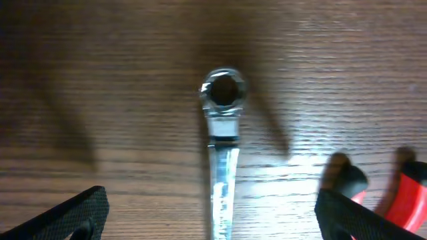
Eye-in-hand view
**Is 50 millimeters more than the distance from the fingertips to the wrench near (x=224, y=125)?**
Yes.

